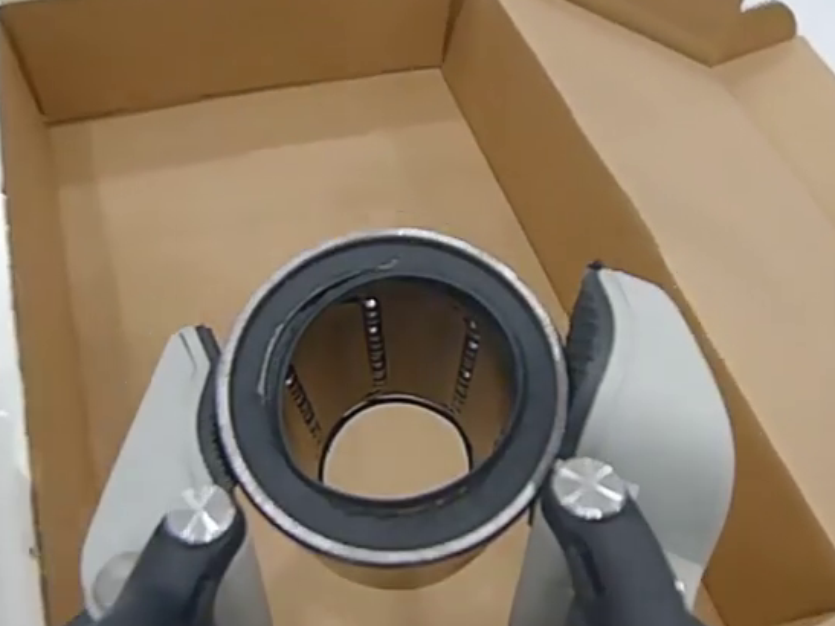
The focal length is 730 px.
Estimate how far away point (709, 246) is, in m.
0.280
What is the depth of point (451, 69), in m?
0.384
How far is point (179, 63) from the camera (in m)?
0.341
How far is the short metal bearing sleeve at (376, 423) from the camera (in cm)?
10.6
